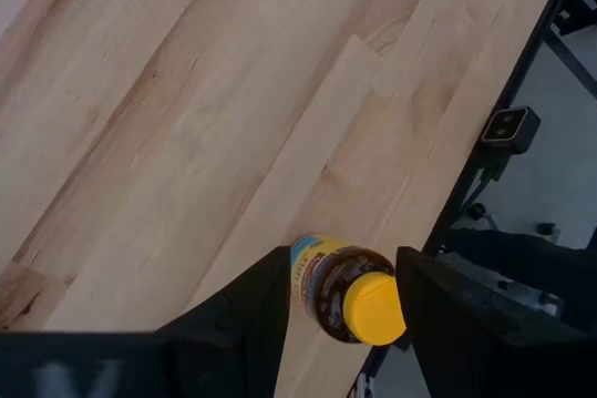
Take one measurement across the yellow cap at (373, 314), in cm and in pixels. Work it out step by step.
Physical span ≈ 4.8 cm
Opposite edges: (364, 275), (380, 345)
Apparent span = √((380 - 364)² + (345 - 275)²) = 72 px
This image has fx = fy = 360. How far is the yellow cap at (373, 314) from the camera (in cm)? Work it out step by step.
Distance from the camera = focal length × physical span / apparent span = 360 × 4.8 / 72 = 24.0 cm
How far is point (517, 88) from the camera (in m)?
0.447
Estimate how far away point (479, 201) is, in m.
1.499
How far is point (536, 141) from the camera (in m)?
1.597
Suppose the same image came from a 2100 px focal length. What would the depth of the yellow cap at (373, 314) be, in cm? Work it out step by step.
Distance from the camera = focal length × physical span / apparent span = 2100 × 4.8 / 72 = 140.0 cm
